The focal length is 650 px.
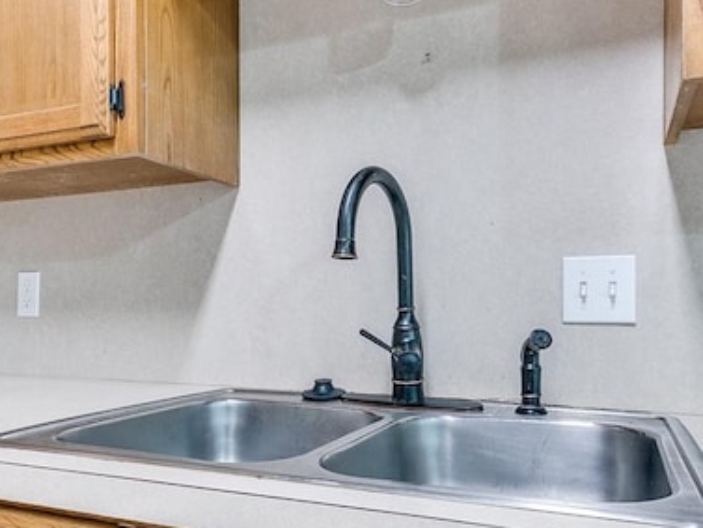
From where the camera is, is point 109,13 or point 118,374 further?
point 118,374

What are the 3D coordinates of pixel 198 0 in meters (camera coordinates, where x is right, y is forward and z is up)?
(-0.29, 1.27, 0.50)

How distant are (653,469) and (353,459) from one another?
40 cm

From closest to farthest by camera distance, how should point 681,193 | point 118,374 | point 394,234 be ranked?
point 681,193 < point 394,234 < point 118,374

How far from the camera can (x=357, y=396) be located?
117cm

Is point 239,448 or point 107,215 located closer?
point 239,448

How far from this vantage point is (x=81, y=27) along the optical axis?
1.14m

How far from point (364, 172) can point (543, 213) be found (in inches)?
12.3

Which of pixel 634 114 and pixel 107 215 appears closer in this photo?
pixel 634 114

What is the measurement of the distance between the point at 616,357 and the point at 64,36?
108cm

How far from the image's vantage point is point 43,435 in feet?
2.85

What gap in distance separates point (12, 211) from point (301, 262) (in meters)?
0.83

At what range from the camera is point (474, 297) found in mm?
1138

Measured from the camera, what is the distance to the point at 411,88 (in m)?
1.22

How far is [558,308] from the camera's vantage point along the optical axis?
1.08 m

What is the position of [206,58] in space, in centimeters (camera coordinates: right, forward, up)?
(-28, 128, 39)

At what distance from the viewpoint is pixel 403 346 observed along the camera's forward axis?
3.55ft

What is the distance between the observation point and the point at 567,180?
109cm

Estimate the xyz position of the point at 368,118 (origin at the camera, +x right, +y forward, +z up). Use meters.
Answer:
(0.03, 1.25, 0.28)

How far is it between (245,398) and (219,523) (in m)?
0.61

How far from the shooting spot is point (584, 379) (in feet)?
3.46

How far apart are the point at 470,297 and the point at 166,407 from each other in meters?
0.56

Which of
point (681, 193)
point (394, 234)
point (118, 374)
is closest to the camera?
point (681, 193)
